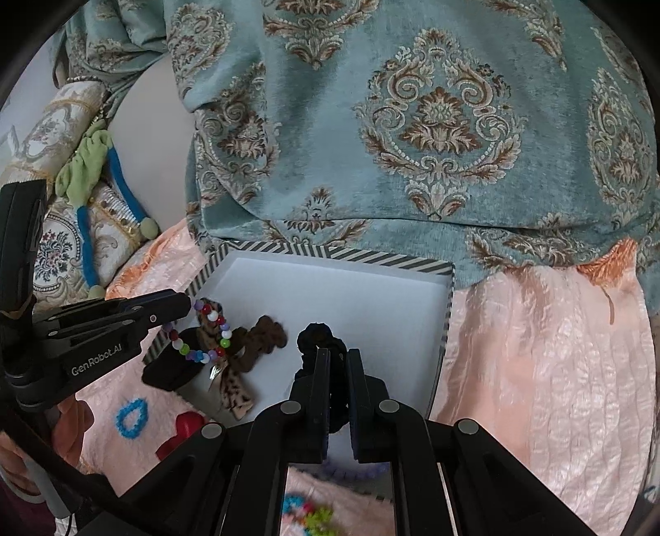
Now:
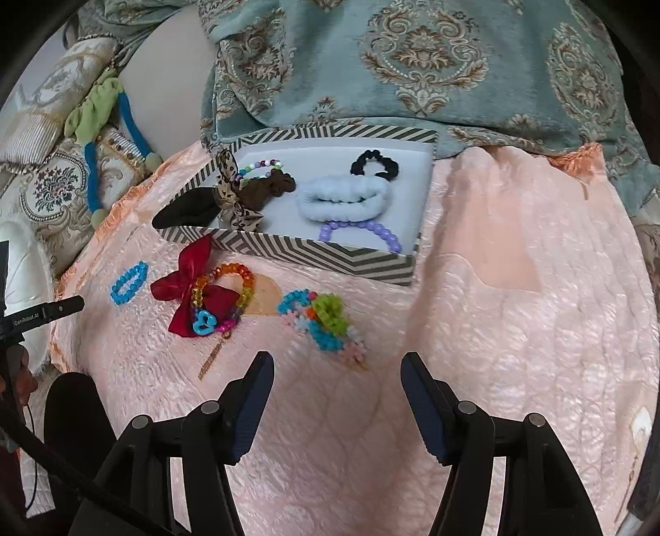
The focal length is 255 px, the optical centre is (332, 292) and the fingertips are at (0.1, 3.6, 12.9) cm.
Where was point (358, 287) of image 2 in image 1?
[350, 497]
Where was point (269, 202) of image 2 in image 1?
[258, 360]
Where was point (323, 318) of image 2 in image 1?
[315, 527]
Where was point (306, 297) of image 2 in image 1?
[300, 504]
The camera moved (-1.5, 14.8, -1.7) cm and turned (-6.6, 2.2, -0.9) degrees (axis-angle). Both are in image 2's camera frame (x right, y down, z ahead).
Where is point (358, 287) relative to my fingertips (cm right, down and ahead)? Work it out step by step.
Match in image 1: (350, 497)
Lens distortion: too large to triangulate
Depth: about 19.1 cm
Right of the camera = (x - centre x) * depth / focal length = (358 - 332) * 19.1 / 255 = 1.9 cm
Down from the camera = (y - centre y) * depth / focal length = (287 - 292) * 19.1 / 255 = -0.4 cm
Offset = (right, down, depth) - fingertips = (1.9, -0.4, 19.1) - (0.1, 3.6, 12.9) = (1.8, -4.0, 6.2) cm
Between the fingers? no
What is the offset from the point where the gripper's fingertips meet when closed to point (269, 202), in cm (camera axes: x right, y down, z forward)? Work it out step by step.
Match in image 1: (258, 360)
Lens distortion: too large to triangulate
Depth: about 27.9 cm
Right of the camera: about -7.4 cm
Down from the camera: about -10.6 cm
Offset = (right, down, depth) - fingertips = (-7.4, -10.6, 27.9) - (0.1, 3.6, 12.9) = (-7.5, -14.2, 15.0) cm
Between the fingers? no
